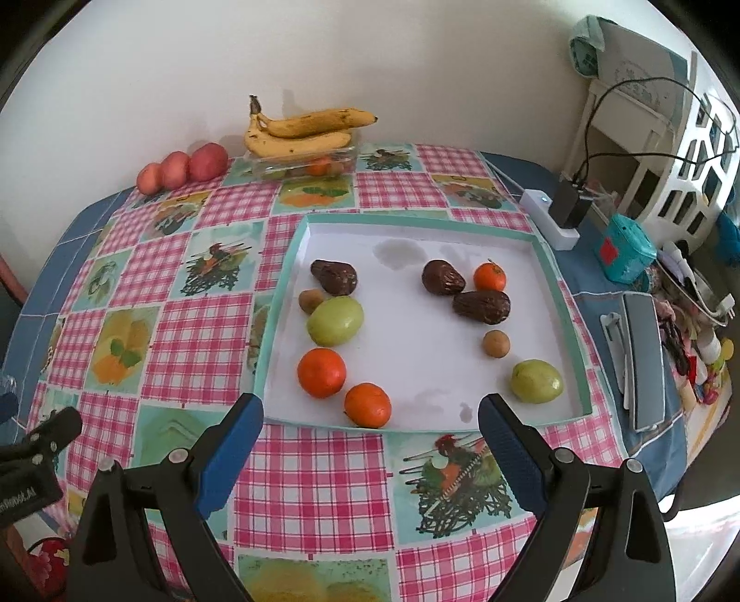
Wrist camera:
How do the orange at pixel <322, 371> and the white tray at pixel <415, 348> compare, which is closer to the camera? Tell me briefly. Answer: The orange.
Determine the physical width of the orange at pixel <322, 371>. Tell me briefly. Answer: About 38 millimetres.
